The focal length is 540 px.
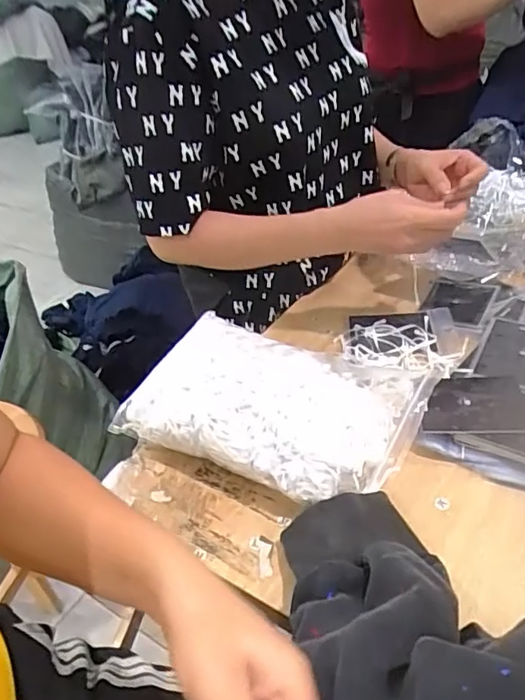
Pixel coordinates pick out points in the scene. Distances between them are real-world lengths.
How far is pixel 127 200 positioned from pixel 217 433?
175.6cm

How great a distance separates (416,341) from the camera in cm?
63.6

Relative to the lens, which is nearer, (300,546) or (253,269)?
(300,546)

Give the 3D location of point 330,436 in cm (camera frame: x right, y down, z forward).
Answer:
(5.8, 7.4, 46.1)

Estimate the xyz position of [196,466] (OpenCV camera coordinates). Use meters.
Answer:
(-0.062, 0.111, 0.515)

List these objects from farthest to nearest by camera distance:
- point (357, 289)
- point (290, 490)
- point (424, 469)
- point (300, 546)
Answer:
point (357, 289), point (424, 469), point (290, 490), point (300, 546)

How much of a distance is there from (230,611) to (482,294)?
1.869ft

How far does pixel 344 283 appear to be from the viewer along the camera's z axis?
30.03 inches

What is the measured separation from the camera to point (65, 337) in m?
2.152

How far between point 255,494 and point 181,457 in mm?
84

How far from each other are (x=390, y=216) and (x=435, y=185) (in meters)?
0.131

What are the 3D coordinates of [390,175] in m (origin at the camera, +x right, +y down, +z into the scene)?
(0.177, -0.242, 0.751)

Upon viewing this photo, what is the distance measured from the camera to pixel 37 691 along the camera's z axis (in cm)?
40.7

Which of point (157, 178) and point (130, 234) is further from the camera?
point (130, 234)

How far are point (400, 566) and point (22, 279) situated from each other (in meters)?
1.128

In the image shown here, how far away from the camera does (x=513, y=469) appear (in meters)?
0.477

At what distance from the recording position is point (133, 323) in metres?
1.795

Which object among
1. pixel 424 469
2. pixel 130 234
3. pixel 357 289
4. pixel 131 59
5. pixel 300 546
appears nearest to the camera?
pixel 300 546

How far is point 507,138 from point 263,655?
0.885 metres

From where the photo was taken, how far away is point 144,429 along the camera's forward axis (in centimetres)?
52.3

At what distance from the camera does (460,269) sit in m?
0.745

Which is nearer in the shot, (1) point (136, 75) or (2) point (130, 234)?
(1) point (136, 75)

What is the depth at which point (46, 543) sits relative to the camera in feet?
1.160
